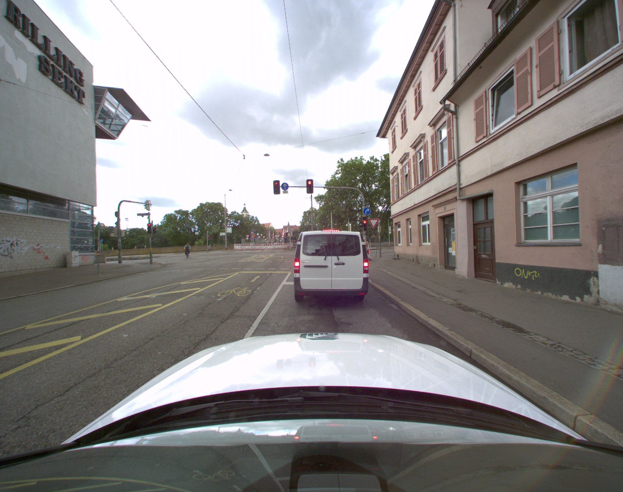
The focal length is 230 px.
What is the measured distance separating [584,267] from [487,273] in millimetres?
3317

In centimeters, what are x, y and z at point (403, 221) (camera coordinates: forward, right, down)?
(1661, 626, -164)

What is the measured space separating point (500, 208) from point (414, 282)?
353 centimetres

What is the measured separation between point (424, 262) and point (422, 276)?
3809 mm

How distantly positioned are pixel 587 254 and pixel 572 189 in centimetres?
154

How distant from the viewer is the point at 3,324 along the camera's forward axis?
15.6 ft

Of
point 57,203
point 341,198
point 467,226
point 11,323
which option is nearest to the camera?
point 11,323

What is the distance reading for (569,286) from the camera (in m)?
5.40

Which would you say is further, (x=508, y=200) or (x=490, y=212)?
(x=490, y=212)

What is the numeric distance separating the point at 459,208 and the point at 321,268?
7.18 metres

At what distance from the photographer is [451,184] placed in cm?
994

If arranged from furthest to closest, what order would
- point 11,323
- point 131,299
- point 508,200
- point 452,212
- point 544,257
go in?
point 452,212 → point 508,200 → point 131,299 → point 544,257 → point 11,323

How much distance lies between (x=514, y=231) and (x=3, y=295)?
674 inches

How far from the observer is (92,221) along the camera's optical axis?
19.3m

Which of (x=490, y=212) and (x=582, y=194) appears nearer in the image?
(x=582, y=194)

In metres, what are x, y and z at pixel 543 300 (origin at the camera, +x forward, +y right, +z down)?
(5.55, 5.43, 1.31)

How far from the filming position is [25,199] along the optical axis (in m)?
13.8

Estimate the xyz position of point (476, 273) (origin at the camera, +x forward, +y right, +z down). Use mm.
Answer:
(8914, 6157, 1083)

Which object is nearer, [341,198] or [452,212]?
[452,212]

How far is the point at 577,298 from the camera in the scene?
527 cm

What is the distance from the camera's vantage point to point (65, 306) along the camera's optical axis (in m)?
6.09

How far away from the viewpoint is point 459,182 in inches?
365

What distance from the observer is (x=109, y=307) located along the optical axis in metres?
5.82
